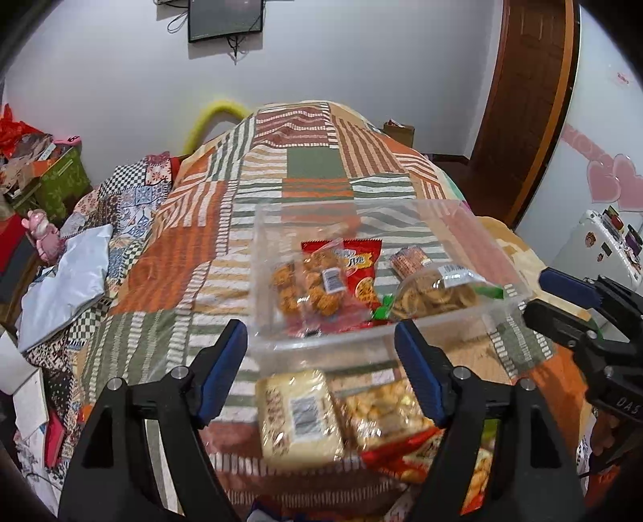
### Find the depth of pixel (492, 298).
6.8 inches

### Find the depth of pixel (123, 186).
25.7 inches

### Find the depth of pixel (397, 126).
51.3 inches

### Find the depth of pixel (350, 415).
5.8 inches

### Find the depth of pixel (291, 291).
8.2 inches

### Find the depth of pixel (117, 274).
17.7 inches

